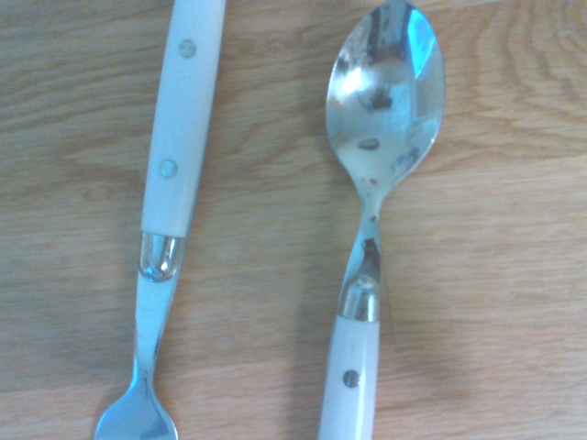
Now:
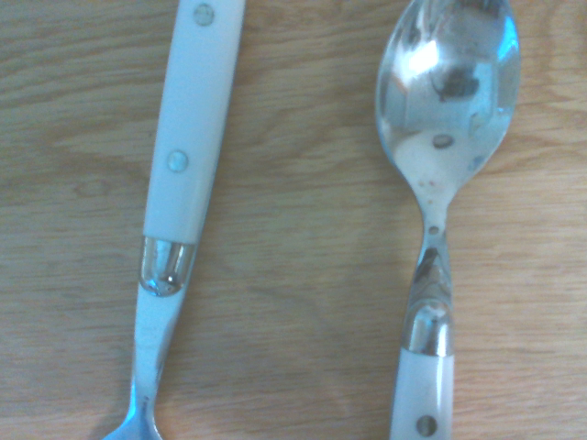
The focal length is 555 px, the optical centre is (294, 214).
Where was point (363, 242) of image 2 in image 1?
[326, 233]
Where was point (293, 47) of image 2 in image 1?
[264, 71]
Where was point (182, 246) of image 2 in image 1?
[174, 239]
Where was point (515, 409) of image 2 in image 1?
[458, 371]
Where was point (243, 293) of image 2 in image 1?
[226, 279]
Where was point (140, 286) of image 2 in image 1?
[139, 274]
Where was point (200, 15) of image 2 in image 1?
[184, 49]
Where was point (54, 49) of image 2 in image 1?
[64, 78]
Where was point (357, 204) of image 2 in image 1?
[320, 201]
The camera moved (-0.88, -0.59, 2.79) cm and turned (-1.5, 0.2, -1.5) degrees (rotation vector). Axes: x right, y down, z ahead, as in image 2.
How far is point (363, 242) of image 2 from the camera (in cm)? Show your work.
Match in image 1: (326, 233)
Lens distortion: small
With the camera's turn undone = (326, 233) rotated by (1.5, -0.2, 1.5) degrees = (324, 219)
Parallax in x = 324 − 363 = -39 px
Pixels from centre = 324 − 294 = 30 px
Depth = (focal length × move right − pixels from centre × move ahead) ÷ parallax = (555 × (-0.88) − 30 × 2.79) ÷ (-39) = (-488.4 − 83.7) ÷ (-39) = -572.1 ÷ (-39) = 14.7 cm
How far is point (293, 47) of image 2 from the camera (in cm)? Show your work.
Match in image 1: (264, 71)
Lens distortion: small
With the camera's turn undone = (264, 71) rotated by (1.5, -0.2, 1.5) degrees = (266, 55)
Parallax in x = 266 − 293 = -27 px
Pixels from centre = 266 − 294 = -28 px
Depth = (focal length × move right − pixels from centre × move ahead) ÷ parallax = (555 × (-0.88) − (-28) × 2.79) ÷ (-27) = (-488.4 − (-78.12)) ÷ (-27) = -410.28 ÷ (-27) = 15.2 cm
